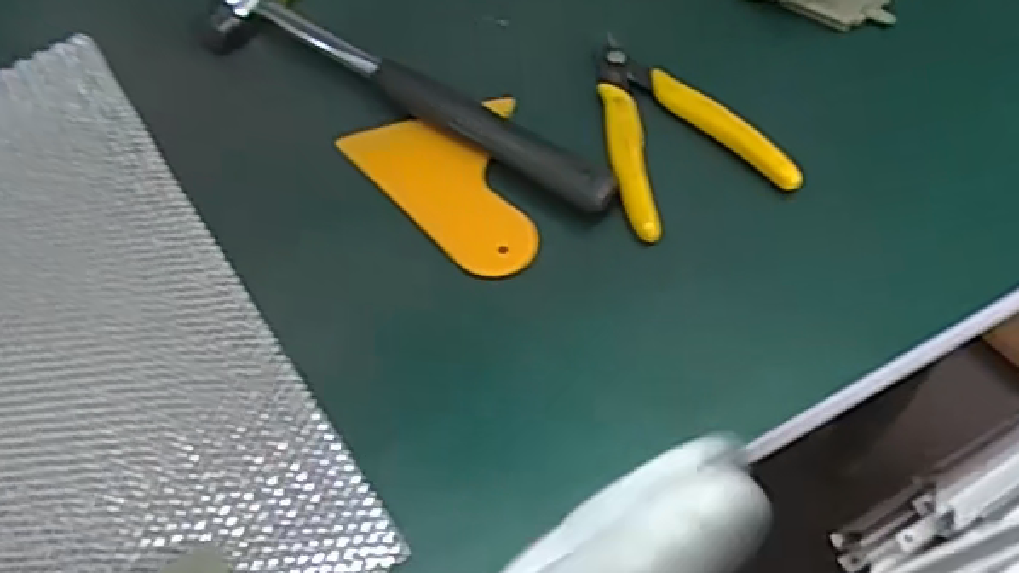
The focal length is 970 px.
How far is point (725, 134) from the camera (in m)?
0.456
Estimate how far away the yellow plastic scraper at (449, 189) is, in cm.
44.6
